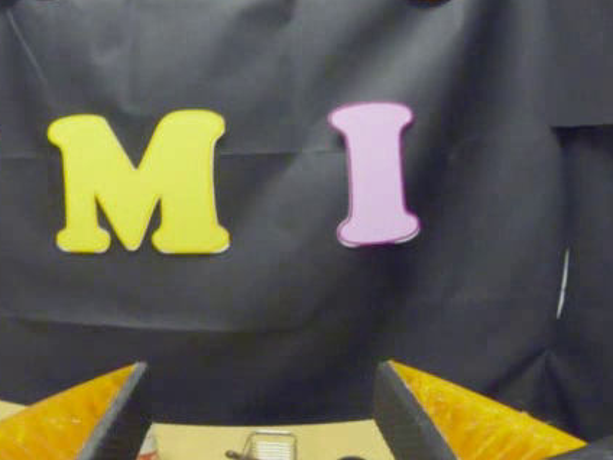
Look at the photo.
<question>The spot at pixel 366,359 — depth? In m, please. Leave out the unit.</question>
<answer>0.969</answer>
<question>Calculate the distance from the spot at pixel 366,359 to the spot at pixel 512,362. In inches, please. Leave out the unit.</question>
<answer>13.2</answer>
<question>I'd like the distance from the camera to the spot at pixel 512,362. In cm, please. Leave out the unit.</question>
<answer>94.1</answer>
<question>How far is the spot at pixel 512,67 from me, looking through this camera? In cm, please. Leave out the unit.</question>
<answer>84.8</answer>
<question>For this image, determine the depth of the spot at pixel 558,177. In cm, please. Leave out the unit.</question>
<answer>86.5</answer>
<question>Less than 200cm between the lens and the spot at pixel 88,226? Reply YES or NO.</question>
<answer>YES</answer>
